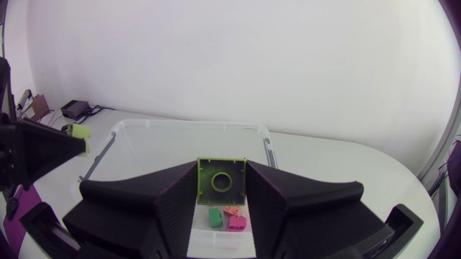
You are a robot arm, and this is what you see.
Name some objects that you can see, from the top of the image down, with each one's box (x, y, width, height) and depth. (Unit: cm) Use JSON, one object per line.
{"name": "clear plastic bin", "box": [79, 119, 198, 139], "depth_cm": 29.9}
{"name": "orange plastic block", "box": [224, 206, 18, 11], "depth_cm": 28.4}
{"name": "pink plastic block", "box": [225, 216, 21, 16], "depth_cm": 25.2}

